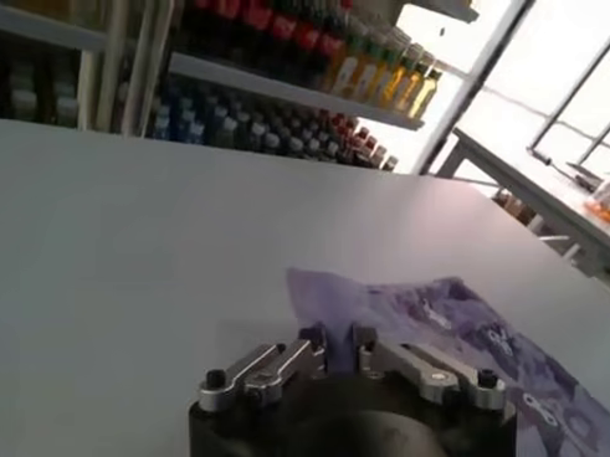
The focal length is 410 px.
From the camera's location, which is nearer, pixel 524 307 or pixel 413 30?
pixel 524 307

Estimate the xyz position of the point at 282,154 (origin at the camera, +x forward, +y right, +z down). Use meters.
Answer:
(1.131, -0.061, -0.202)

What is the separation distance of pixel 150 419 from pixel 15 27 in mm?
744

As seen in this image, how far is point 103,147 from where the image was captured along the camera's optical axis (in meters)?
0.336

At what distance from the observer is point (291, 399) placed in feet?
0.536

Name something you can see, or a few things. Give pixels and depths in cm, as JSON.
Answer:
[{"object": "lavender T-shirt", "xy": [462, 328], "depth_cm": 33.7}]

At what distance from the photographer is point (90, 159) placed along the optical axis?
1.040 feet

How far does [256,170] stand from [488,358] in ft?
0.902

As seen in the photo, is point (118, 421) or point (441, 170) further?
point (441, 170)

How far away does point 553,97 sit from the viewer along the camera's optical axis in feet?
9.726

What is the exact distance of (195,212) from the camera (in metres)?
0.322

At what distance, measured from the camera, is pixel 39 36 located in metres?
0.690

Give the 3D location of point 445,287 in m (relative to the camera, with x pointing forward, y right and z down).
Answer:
(0.382, 0.132, 0.056)

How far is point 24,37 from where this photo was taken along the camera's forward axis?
33.19 inches

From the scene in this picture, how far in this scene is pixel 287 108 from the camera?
129.1 cm

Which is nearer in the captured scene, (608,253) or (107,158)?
(107,158)

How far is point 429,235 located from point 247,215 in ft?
0.798

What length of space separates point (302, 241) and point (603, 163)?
4658mm
